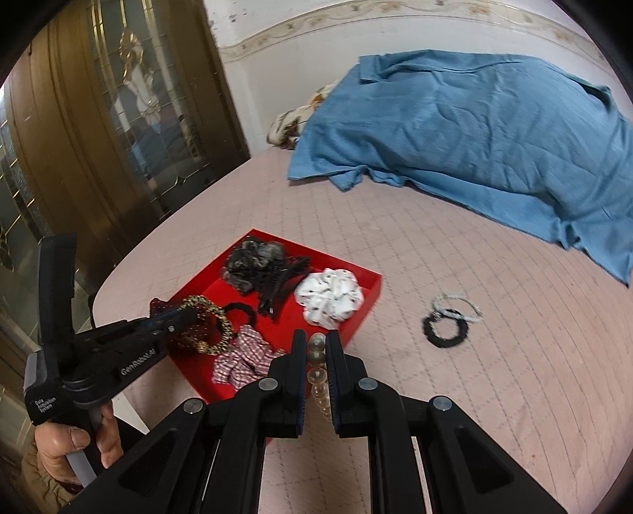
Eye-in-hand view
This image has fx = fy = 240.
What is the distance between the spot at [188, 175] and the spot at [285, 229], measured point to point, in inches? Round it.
They're about 32 inches apart.
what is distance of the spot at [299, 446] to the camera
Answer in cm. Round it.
About 19 centimetres from the camera.
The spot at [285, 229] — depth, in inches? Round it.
About 18 inches from the camera.
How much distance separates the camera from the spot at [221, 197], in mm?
It's roughly 630 millimetres from the lens.
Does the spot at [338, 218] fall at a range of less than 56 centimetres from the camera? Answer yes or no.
Yes.
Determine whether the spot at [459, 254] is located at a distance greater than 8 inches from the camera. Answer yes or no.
Yes.
